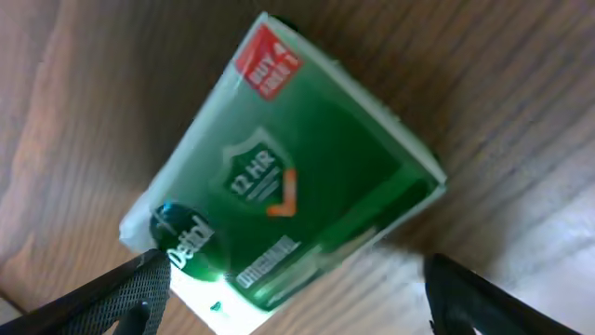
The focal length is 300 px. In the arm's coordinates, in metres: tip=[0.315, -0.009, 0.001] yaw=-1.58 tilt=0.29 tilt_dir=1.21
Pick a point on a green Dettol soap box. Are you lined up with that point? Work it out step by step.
Green Dettol soap box: at (298, 171)
Spot straight below the gripper: (294, 276)
Gap right in the image ≈ 0.004 m
Gap up in the image ≈ 0.039 m
Image right, in the arm's axes = (cos(yaw), sin(yaw)) = (cos(-1.58), sin(-1.58)) = (-0.009, -1.000)
Image up, in the arm's axes = (-sin(yaw), cos(yaw)) = (1.000, -0.009)
Move = gap right × image right + gap up × image up = 0.004 × (-0.009, -1.000) + 0.039 × (1.000, -0.009) = (0.039, -0.004) m
Goal = tip + move = (0.315, -0.009) + (0.039, -0.004) = (0.354, -0.013) m
Length of the move = √(0.039² + (-0.004)²) = 0.039 m
Lined up (within 0.02 m)? 0.039 ≥ 0.02, so no
